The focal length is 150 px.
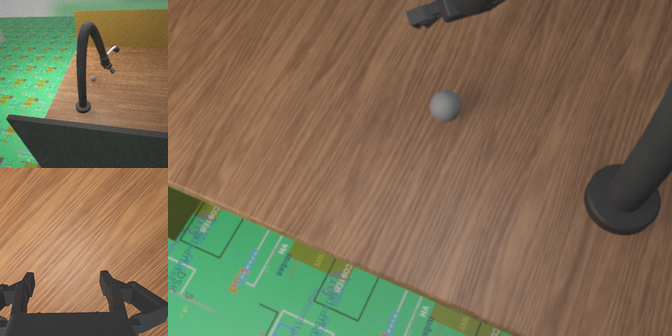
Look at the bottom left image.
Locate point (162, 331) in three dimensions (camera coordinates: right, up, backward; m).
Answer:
(0.109, -0.113, -0.227)

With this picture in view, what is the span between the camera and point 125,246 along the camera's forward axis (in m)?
0.221

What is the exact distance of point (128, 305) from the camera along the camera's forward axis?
0.733ft

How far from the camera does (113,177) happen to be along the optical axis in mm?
217

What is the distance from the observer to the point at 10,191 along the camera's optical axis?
21.0 centimetres

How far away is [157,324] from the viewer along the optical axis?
0.112 m

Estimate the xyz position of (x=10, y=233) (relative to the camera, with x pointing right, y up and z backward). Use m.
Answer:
(-0.113, 0.029, -0.212)

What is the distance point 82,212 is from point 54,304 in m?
0.145

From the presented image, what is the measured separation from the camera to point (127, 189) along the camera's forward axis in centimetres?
21.8

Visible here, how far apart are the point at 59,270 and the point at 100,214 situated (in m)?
0.101

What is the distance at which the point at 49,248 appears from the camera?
216 mm

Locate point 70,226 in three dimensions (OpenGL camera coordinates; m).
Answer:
(-0.021, 0.037, -0.216)

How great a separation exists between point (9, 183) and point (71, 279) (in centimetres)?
17.5

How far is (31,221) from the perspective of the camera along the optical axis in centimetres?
21.3

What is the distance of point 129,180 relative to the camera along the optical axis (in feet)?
0.715
